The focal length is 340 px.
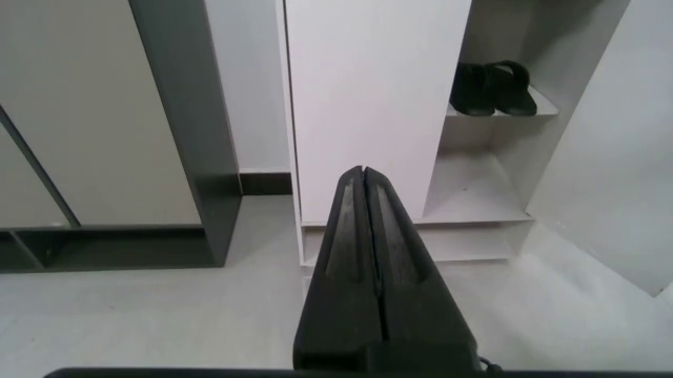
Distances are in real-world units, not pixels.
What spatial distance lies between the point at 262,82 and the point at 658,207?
670 mm

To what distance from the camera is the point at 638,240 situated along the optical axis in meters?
0.479

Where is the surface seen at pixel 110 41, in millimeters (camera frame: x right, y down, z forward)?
(-267, -182, 403)

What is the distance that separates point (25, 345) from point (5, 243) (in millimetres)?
189

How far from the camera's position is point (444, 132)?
2.504 ft

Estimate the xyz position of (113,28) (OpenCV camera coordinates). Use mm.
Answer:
(-259, -192, 394)

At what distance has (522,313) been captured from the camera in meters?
0.617

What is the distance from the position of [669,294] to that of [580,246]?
0.274m

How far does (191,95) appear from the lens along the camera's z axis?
54.1 centimetres

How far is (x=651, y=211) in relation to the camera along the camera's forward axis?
1.490ft

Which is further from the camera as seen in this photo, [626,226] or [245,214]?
[245,214]

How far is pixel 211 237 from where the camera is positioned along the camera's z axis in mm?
623

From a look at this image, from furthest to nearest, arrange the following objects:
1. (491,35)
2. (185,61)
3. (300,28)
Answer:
(491,35) > (185,61) > (300,28)

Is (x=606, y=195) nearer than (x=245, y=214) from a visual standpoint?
Yes

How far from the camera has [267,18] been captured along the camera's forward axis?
0.616 m

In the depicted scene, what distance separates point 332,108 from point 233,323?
0.400 metres

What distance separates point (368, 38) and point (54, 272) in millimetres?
724

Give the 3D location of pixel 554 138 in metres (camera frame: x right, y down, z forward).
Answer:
(0.361, -0.091, 0.556)

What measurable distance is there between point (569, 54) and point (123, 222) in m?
0.779

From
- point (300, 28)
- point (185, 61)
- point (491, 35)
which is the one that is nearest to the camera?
point (300, 28)

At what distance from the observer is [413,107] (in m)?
0.475

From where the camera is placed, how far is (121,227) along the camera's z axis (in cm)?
59.2

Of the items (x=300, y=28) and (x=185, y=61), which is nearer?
(x=300, y=28)
